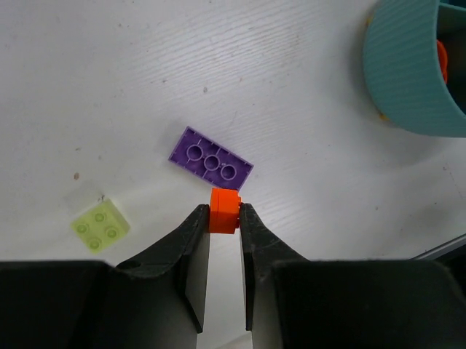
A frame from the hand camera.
Is it a mistake to try to cover the orange-red lego near x=226, y=200 with a cloth cut exactly to the outline of the pale green brick near x=103, y=225?
No
Pulled directly away from the camera, would the pale green brick near x=103, y=225 lead the way ahead of the orange-red lego near x=226, y=200?
Yes
If this image were displayed normally, would the pale green brick near x=103, y=225 show up on the right or left half?
Left
Were the orange-red lego near x=226, y=200 and the pale green brick near x=103, y=225 swapped, would the camera then see the orange-red lego near x=226, y=200 to the left or right of the pale green brick near x=103, y=225?
Left
If the length of the pale green brick near x=103, y=225 is found by multiplying the length of the orange-red lego near x=226, y=200 by some factor, would a factor smaller than 1 be wrong?
Yes
